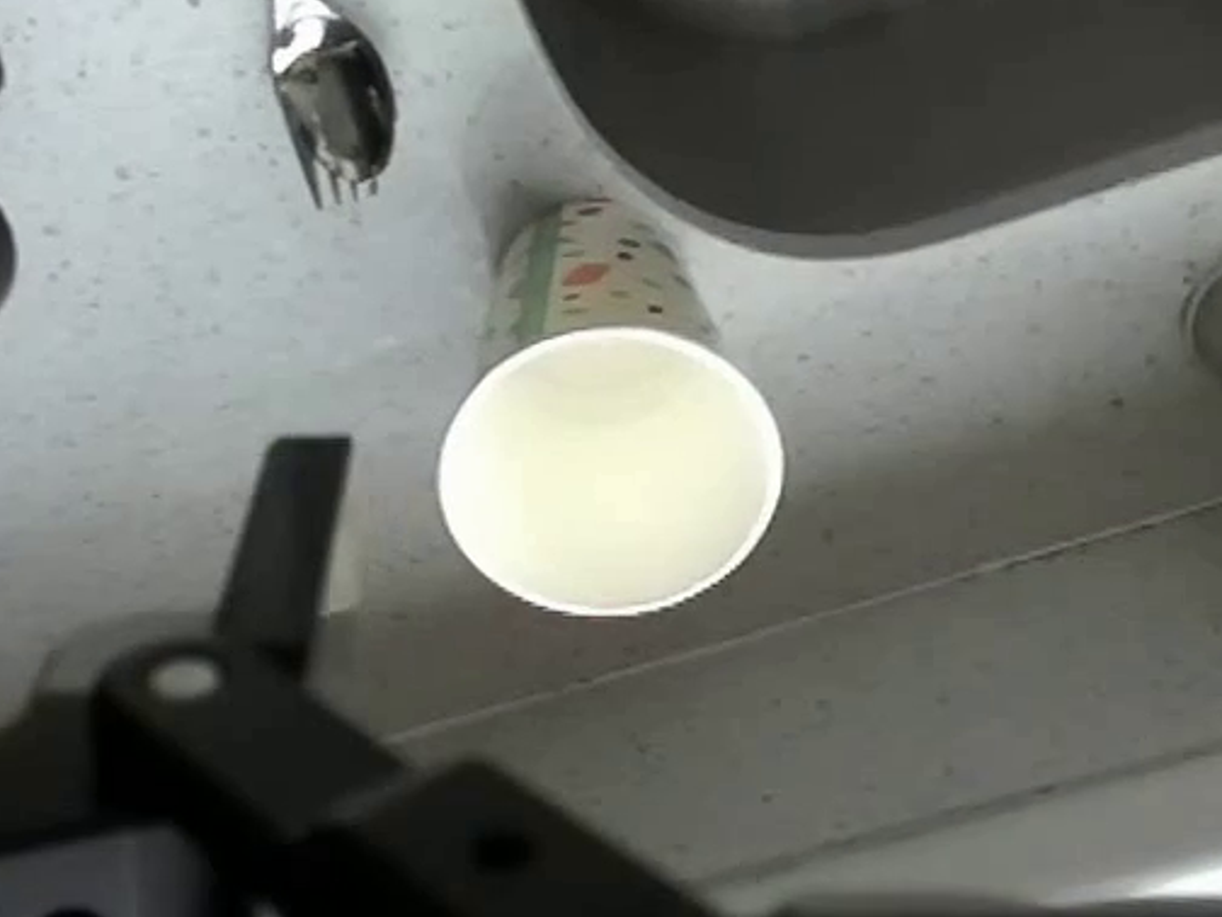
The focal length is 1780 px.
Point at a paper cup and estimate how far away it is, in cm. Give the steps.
Position in the image: (609, 445)
Opposite edges: (443, 511), (715, 348)
Size in the image = √((715 - 443)² + (511 - 348)²) = 317 px
Real size ≈ 8.3 cm
Distance = focal length × real size / size in the image = 1780 × 8.3 / 317 = 46.6 cm
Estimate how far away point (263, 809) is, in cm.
10.3
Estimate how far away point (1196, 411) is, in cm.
58.1
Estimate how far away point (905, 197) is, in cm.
58.1
